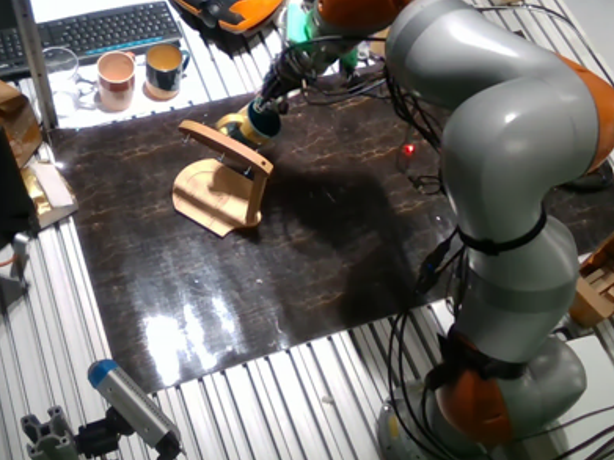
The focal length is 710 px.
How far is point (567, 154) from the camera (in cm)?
78.5
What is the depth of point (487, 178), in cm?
79.0
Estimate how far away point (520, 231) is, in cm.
82.7
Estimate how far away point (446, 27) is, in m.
0.905
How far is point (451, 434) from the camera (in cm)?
97.4
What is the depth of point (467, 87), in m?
0.908
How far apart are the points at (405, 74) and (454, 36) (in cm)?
8.0
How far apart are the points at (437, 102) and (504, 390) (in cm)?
38.6
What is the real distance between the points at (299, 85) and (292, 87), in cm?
1.2
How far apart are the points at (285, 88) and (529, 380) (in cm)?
64.6
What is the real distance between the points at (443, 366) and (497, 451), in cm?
13.5
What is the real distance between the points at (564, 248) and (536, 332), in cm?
11.3
